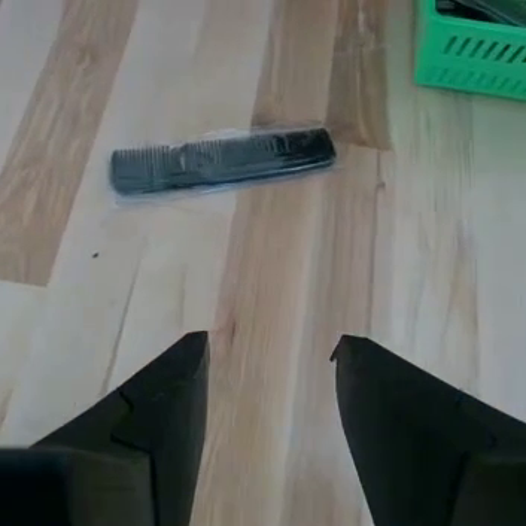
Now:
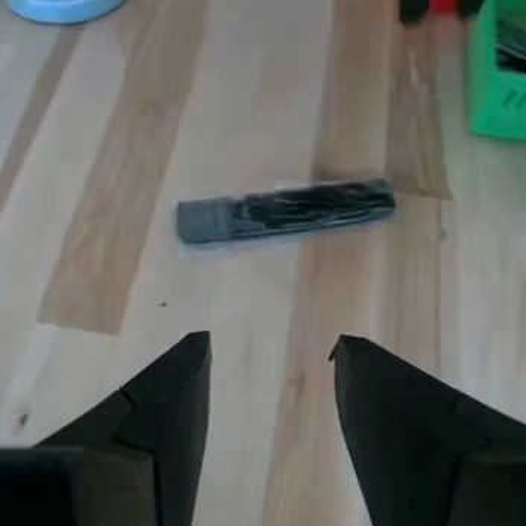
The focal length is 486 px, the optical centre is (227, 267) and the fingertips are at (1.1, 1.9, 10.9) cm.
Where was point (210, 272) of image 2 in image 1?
[144, 222]
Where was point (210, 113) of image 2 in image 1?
[150, 60]
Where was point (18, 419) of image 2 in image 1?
out of view
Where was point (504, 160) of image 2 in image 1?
[446, 110]
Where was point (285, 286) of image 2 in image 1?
[220, 236]
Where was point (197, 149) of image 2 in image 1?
[135, 97]
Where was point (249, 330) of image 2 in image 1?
[181, 280]
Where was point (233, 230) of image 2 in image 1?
[169, 180]
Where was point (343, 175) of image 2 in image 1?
[284, 124]
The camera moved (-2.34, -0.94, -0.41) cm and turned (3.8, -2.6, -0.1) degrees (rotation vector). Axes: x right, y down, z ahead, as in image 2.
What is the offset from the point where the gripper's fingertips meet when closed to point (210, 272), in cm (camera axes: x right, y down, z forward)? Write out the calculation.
In image 1: (144, 222)
Lens distortion: small
Corrected for the turn = (144, 222) rotated by (-3.8, 2.6, 0.1) degrees = (167, 254)
Shift in x = 167 - 210 = -43 px
Pixels from centre = 167 - 227 = -60 px
Depth = (focal length * move right - pixels from centre * move ahead) / shift = (486 * (-2.34) - (-60) * (-0.41)) / (-43) = (-1137.24 - 24.6) / (-43) = -1161.84 / (-43) = 27.0 cm
Right of the camera = (x - centre x) * depth / focal length = (210 - 227) * 27.0 / 486 = -0.9 cm
Down from the camera = (y - centre y) * depth / focal length = (272 - 267) * 27.0 / 486 = 0.3 cm
Offset = (right, down, depth) - fingertips = (-0.9, 0.3, 27.0) - (1.1, 1.9, 10.9) = (-2.0, -1.6, 16.1) cm
If I closed now, would that point be between the fingertips? no
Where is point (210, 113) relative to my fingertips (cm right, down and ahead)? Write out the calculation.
In image 1: (150, 60)
Lens distortion: small
Corrected for the turn = (150, 60) rotated by (-3.8, 2.6, 0.1) degrees = (174, 98)
Shift in x = 174 - 210 = -36 px
Pixels from centre = 174 - 227 = -53 px
Depth = (focal length * move right - pixels from centre * move ahead) / shift = (486 * (-2.34) - (-53) * (-0.41)) / (-36) = (-1137.24 - 21.73) / (-36) = -1158.97 / (-36) = 32.2 cm
Right of the camera = (x - centre x) * depth / focal length = (210 - 227) * 32.2 / 486 = -1.1 cm
Down from the camera = (y - centre y) * depth / focal length = (113 - 267) * 32.2 / 486 = -10.2 cm
Offset = (right, down, depth) - fingertips = (-1.1, -10.2, 32.2) - (1.1, 1.9, 10.9) = (-2.2, -12.1, 21.3) cm
If I closed now, would that point be between the fingertips? no
